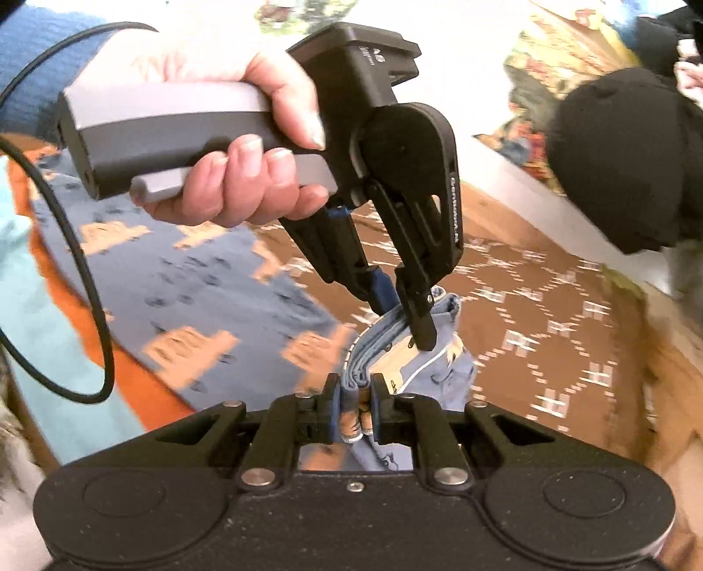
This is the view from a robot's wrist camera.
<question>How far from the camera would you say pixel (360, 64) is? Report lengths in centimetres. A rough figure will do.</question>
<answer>12 cm.</answer>
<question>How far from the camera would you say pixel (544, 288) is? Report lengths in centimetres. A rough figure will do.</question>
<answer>39 cm.</answer>
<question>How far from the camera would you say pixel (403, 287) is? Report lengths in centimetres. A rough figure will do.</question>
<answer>18 cm.</answer>
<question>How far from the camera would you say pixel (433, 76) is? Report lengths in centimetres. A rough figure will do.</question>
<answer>52 cm.</answer>
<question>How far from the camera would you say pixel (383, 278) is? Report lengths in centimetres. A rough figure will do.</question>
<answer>21 cm.</answer>
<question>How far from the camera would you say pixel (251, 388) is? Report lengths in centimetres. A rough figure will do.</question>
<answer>22 cm.</answer>
